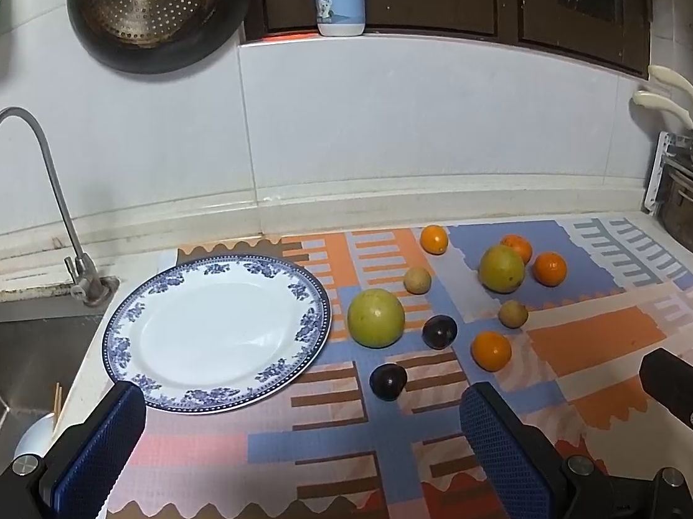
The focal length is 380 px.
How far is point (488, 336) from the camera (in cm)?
28.4
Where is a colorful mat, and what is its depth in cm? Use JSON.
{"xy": [370, 475], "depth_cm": 22.3}
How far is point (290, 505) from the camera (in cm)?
21.0
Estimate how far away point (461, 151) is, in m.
0.473
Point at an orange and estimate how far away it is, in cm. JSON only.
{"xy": [491, 351], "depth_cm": 27.4}
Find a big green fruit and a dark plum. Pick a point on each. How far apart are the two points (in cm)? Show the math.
Big green fruit: at (376, 318), depth ≈ 30.4 cm
Dark plum: at (388, 381), depth ≈ 26.7 cm
Difference across the image ≈ 4.2 cm
Depth difference = 30.4 - 26.7 = 3.7 cm
Distance = √(difference across the image² + depth difference²) = √(4.2² + 3.7²) = 5.6 cm
